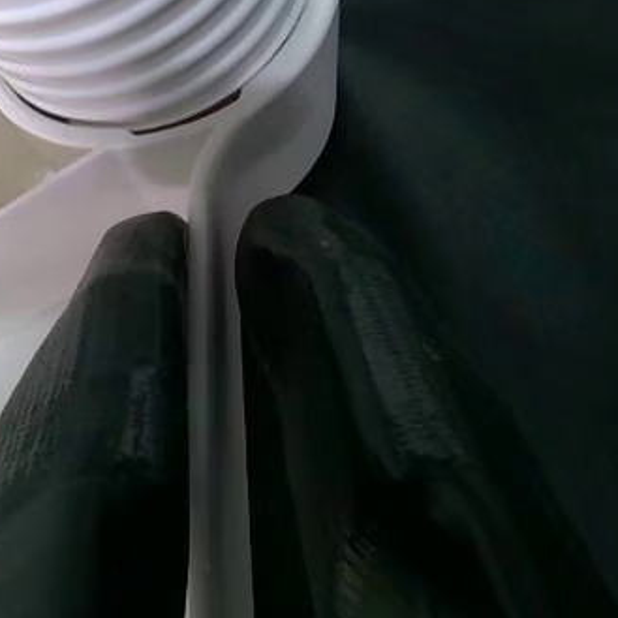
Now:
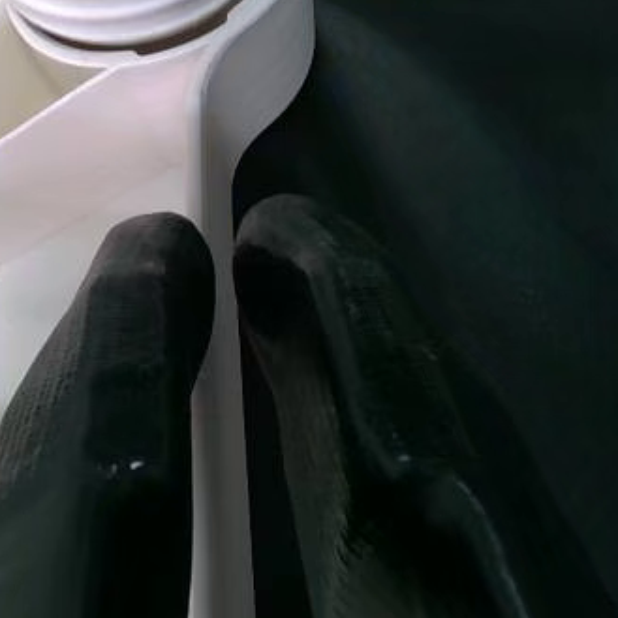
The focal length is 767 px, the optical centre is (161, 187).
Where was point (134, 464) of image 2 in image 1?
on the gripper
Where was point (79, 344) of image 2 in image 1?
on the gripper
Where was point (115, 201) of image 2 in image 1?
hidden
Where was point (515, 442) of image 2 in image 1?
on the gripper
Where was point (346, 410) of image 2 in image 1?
on the gripper
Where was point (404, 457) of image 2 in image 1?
on the gripper
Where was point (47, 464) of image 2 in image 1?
on the gripper
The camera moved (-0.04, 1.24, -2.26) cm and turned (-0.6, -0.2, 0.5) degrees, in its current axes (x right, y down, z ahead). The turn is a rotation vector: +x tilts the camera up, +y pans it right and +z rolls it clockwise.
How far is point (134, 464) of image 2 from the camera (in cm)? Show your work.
In image 1: it moves with the camera, so can't triangulate
Depth ≈ 5.6 cm
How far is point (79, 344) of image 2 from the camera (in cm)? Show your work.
In image 1: it moves with the camera, so can't triangulate
Depth ≈ 6.8 cm
